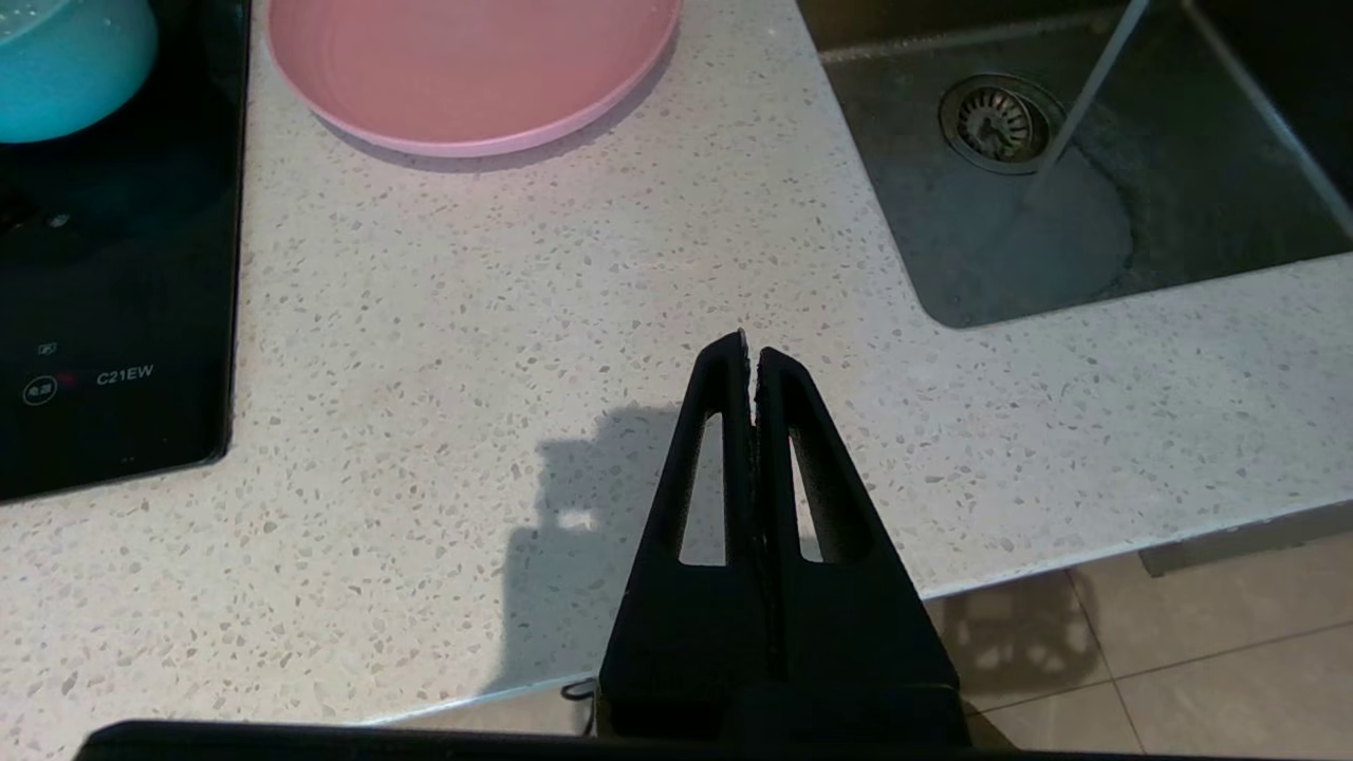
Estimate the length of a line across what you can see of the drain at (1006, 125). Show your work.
Physical size ≈ 10.2 cm
Edges: (947, 93), (1046, 147)
Size in the image = √((1046 − 947)² + (147 − 93)²) = 113 px
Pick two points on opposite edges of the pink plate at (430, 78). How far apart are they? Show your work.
Physical size ≈ 15.9 cm
Edges: (285, 78), (642, 78)
Size in the image = 642 − 285 = 357 px
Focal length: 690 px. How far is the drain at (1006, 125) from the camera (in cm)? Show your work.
Depth = focal length × physical size / size in the image = 690 × 10.2 / 113 = 62.3 cm
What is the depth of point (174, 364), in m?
0.277
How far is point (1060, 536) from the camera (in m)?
0.259
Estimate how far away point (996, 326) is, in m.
0.294
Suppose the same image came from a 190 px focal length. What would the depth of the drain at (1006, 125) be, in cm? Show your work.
Depth = focal length × physical size / size in the image = 190 × 10.2 / 113 = 17.2 cm
